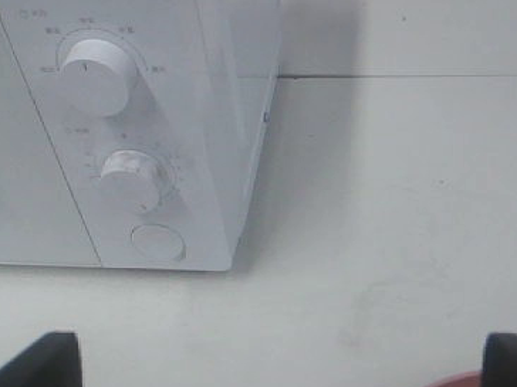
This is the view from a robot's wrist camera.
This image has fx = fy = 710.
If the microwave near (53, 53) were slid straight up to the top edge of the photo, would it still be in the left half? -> yes
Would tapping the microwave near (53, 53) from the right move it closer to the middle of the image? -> no
